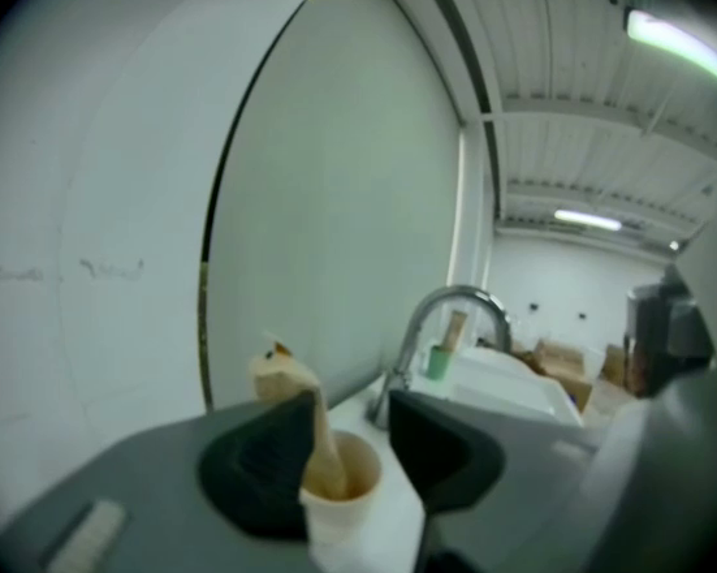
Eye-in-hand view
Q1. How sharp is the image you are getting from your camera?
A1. It is rather soft and blurry, especially close to the camera.

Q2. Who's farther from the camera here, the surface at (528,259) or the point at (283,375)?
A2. surface at (528,259)

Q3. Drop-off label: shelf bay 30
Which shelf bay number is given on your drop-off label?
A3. Bay 30

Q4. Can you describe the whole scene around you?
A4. My dark gripper fingers are in the foreground, around a cream-coloured object that sits in a pale cup. Behind them are a curved metal tap, a small green container and a white counter area beside a large pale panel. Further back there are cardboard boxes, a white wall and a ribbed ceiling with bright strip lights.

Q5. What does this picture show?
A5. A dark two-fingered gripper is held over a pale cup with a cream-coloured object in it, near a curved metal tap in a white room.

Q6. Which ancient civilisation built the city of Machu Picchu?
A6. The Inca

